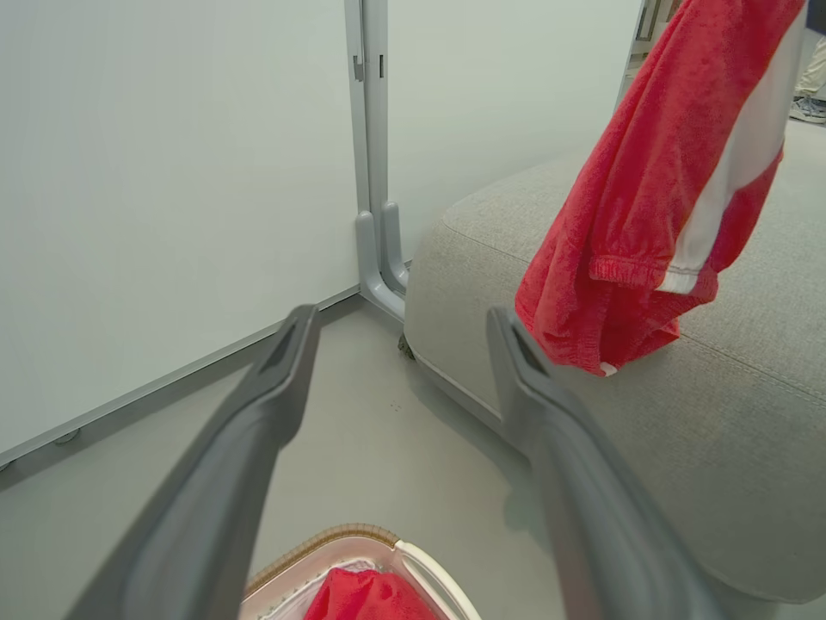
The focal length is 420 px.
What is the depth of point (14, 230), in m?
0.469
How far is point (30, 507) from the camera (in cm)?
56.6
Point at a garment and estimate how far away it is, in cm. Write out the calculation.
Pixel: (656, 220)
Edges: (601, 138), (755, 222)
Size in pixels = sqrt((755 - 601)^2 + (222 - 138)^2) = 175 px
Actual size ≈ 10.9 cm
Depth = focal length * actual size / size in pixels = 420 * 10.9 / 175 = 26.2 cm
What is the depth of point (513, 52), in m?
0.923
